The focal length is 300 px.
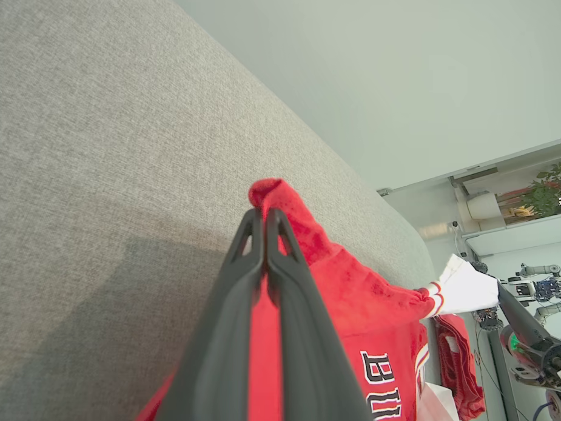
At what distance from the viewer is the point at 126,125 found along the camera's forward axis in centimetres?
15.8

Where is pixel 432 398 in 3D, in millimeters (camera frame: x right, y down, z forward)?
(166, 206, 339)

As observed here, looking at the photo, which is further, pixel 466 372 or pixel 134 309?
pixel 466 372

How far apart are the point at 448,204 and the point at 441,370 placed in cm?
335.7

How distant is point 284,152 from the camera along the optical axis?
0.287 m

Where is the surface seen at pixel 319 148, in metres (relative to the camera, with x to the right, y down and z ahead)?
(0.048, -0.076, 0.365)

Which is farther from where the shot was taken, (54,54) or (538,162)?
(538,162)

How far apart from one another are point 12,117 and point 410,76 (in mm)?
673

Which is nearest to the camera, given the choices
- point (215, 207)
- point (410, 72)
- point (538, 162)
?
point (215, 207)

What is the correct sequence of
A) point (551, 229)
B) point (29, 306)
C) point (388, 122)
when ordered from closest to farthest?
point (29, 306), point (388, 122), point (551, 229)

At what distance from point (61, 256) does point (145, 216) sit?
44 millimetres

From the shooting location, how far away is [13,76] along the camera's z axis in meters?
0.118

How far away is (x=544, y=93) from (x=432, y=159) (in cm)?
26.9

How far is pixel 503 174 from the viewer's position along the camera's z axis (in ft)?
11.338

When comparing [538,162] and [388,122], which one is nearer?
[388,122]

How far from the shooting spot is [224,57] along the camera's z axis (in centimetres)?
25.6

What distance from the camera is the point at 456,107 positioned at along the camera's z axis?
26.85 inches

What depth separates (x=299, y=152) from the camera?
0.314m

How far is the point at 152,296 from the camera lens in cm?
14.3

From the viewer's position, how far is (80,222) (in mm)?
126

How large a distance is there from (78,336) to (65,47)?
0.477 feet

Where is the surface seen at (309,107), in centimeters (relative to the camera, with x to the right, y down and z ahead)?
(6.9, -24.4, 70.6)

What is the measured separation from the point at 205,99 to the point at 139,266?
0.138 meters
